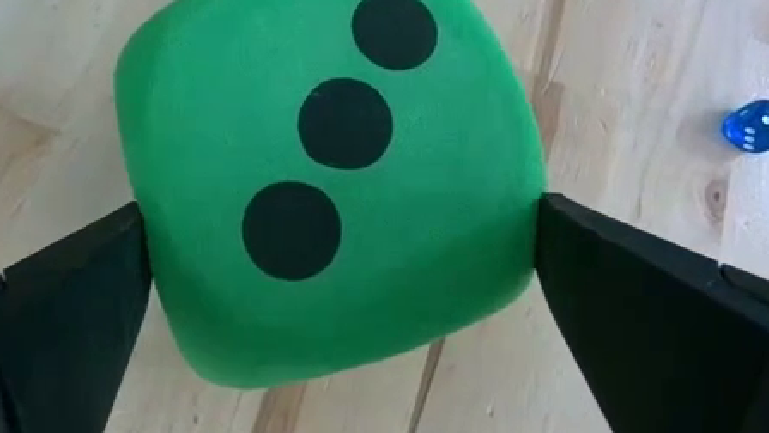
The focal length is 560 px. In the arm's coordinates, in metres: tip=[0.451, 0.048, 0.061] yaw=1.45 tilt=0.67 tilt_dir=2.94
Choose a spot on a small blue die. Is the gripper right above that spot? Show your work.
Small blue die: at (757, 128)
Where the gripper would land: (356, 229)
Gap right in the image ~ 0.150 m
Gap up in the image ~ 0.044 m
Image right, in the arm's axes = (cos(yaw), sin(yaw)) = (cos(1.45), sin(1.45)) = (0.121, 0.993)
Image up, in the arm's axes = (-sin(yaw), cos(yaw)) = (-0.993, 0.121)
Move = gap right * image right + gap up * image up = 0.150 * (0.121, 0.993) + 0.044 * (-0.993, 0.121) = (-0.026, 0.154) m
Goal = tip + move = (0.451, 0.048) + (-0.026, 0.154) = (0.425, 0.202) m
Length of the move = sqrt((-0.026)**2 + 0.154**2) = 0.156 m
Lined up (within 0.02 m)? 0.156 >= 0.02, so no
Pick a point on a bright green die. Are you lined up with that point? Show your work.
Bright green die: at (326, 121)
Where the gripper would land: (356, 229)
Gap right in the image ~ -0.007 m
Gap up in the image ~ 0.017 m
Image right, in the arm's axes = (cos(yaw), sin(yaw)) = (cos(1.45), sin(1.45)) = (0.121, 0.993)
Image up, in the arm's axes = (-sin(yaw), cos(yaw)) = (-0.993, 0.121)
Move = gap right * image right + gap up * image up = -0.007 * (0.121, 0.993) + 0.017 * (-0.993, 0.121) = (-0.018, -0.005) m
Goal = tip + move = (0.451, 0.048) + (-0.018, -0.005) = (0.433, 0.043) m
Length of the move = sqrt((-0.018)**2 + (-0.005)**2) = 0.019 m
Lined up (within 0.02 m)? 0.019 < 0.02, so yes
